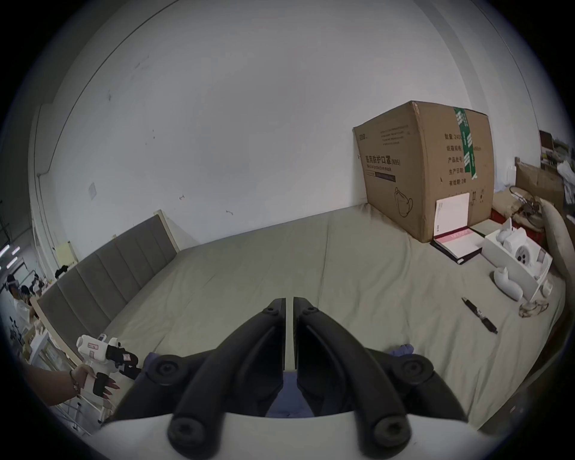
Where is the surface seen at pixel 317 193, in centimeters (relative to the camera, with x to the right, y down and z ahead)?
(19.2, -23.5, 105.3)

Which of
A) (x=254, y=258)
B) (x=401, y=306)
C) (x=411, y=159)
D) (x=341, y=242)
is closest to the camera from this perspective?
(x=401, y=306)

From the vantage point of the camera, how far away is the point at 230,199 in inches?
42.66

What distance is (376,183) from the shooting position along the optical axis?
0.831m

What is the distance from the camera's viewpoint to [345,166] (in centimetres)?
98.0

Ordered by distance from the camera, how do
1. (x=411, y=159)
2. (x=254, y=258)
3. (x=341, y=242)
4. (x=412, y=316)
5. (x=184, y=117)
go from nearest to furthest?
(x=412, y=316)
(x=411, y=159)
(x=341, y=242)
(x=254, y=258)
(x=184, y=117)

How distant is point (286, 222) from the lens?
1.096 metres

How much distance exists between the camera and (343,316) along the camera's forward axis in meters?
0.358

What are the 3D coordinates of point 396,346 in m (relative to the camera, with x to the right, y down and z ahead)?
(0.218, 0.231, 0.241)

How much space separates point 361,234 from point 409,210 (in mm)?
231

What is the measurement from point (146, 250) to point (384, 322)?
1324 millimetres

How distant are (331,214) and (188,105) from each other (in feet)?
4.034

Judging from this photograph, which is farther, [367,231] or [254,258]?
[254,258]

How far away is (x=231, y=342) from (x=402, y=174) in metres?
0.732

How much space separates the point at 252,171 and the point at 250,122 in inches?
12.38

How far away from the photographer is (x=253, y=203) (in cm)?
109.2

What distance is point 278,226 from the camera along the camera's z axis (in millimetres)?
1077

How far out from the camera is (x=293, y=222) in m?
1.061

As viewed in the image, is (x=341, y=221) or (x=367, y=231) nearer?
(x=367, y=231)

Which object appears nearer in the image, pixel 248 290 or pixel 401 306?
pixel 401 306

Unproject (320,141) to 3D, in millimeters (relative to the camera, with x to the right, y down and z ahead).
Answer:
(201, -537, 931)

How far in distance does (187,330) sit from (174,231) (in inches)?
40.54

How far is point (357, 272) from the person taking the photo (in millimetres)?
486
